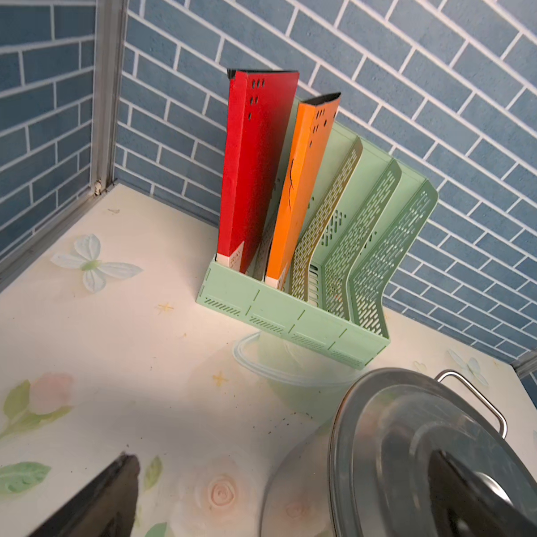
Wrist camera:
**Question:** What's the straight-line gap from fingertip to the lid at (x=378, y=489)?
**Answer:** 17.3 cm

